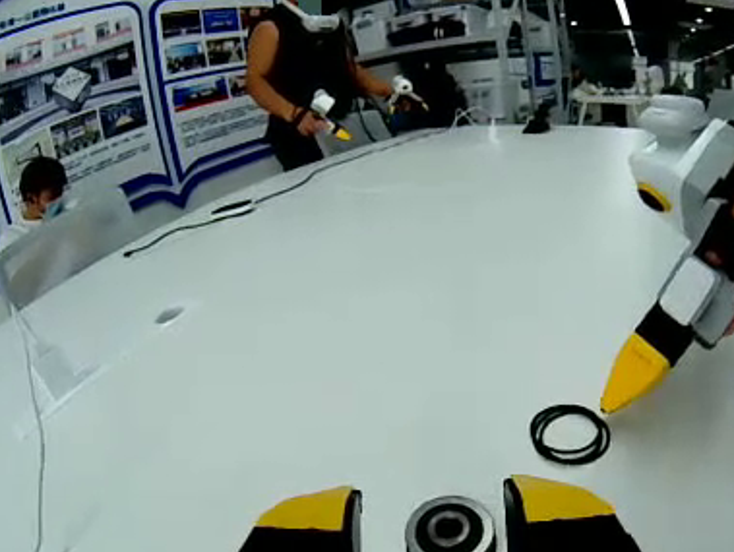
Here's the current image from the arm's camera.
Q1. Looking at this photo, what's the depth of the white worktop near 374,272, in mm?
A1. Approx. 479 mm

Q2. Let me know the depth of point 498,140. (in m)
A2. Approx. 1.221 m

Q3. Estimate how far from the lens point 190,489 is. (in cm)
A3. Approx. 23.2 cm

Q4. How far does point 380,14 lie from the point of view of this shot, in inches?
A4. Approx. 102.6 in

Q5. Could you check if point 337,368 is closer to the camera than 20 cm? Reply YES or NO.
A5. NO

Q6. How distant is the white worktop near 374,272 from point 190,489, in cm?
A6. Approx. 31.5 cm

